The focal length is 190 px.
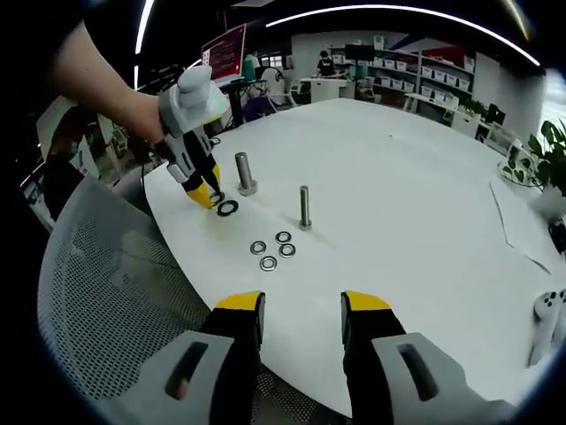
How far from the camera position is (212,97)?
0.579ft

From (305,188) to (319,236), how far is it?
65 millimetres

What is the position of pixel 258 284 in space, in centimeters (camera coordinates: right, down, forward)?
(-3.8, 7.7, 18.3)

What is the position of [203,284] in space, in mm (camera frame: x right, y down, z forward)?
(-103, 83, 182)

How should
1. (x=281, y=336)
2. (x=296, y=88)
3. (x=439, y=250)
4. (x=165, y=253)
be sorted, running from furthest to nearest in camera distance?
(x=296, y=88)
(x=165, y=253)
(x=439, y=250)
(x=281, y=336)

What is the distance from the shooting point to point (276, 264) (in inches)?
7.92

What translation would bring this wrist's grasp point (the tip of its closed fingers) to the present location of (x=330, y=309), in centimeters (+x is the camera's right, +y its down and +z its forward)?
(2.3, 3.8, 3.1)

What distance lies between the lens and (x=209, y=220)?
0.850 feet

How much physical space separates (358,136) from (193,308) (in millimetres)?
525

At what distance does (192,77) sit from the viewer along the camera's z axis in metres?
0.14

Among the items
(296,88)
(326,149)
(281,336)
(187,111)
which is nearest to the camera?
(281,336)

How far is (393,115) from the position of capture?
0.70 m

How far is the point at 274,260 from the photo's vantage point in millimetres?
204

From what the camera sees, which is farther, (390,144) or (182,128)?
(390,144)

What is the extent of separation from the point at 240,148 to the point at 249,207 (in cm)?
24.7

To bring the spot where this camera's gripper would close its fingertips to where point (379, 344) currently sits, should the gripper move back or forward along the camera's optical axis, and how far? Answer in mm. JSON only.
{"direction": "back", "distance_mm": 75}

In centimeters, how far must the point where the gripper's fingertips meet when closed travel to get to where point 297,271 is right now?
6.6

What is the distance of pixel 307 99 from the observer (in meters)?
3.09

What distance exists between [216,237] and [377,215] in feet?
0.73

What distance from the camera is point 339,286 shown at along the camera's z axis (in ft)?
0.58

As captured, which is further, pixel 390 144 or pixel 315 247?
pixel 390 144

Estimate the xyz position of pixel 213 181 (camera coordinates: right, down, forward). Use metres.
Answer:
(-0.137, -0.051, 0.292)

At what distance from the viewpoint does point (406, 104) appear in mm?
2222

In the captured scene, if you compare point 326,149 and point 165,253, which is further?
point 326,149

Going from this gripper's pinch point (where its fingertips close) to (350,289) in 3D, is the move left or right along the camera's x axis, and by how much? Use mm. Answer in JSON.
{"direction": "right", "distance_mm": 46}

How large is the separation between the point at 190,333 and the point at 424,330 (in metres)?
0.20

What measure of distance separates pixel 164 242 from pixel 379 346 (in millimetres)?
309
